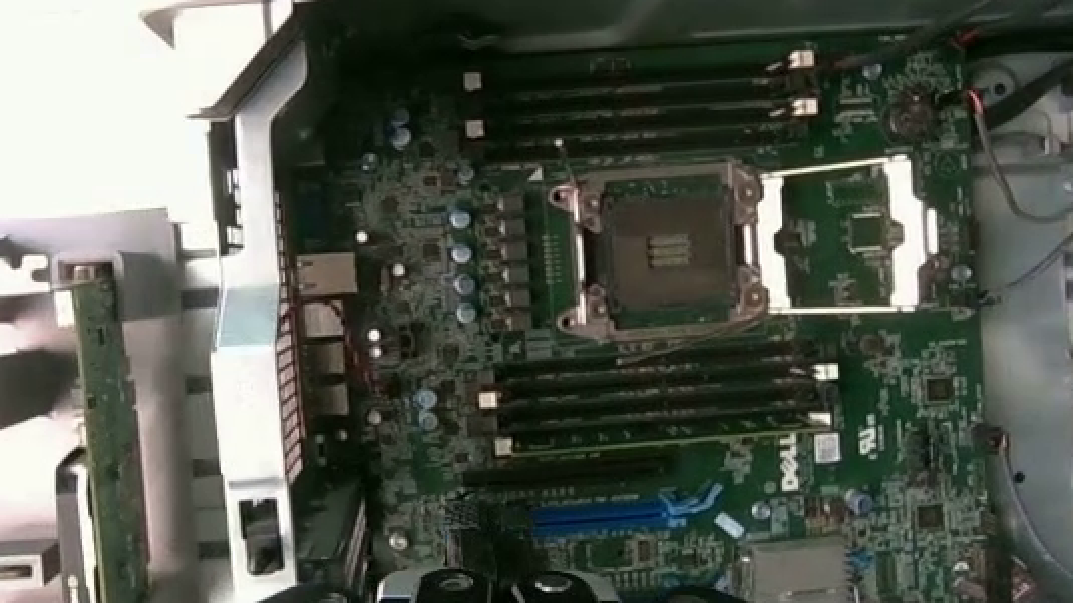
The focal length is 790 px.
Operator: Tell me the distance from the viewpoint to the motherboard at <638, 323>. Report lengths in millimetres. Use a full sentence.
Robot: The motherboard at <638, 323> lies at roughly 353 millimetres from the camera.
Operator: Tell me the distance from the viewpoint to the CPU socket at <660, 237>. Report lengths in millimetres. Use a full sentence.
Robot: The CPU socket at <660, 237> lies at roughly 352 millimetres from the camera.
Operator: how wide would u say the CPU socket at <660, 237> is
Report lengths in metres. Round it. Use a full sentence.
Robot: Measured across, the CPU socket at <660, 237> comes to 0.08 metres.
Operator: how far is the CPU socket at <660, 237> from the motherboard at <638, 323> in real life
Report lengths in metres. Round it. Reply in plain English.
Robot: Straight-line distance, the motherboard at <638, 323> to the CPU socket at <660, 237>: 0.04 metres.
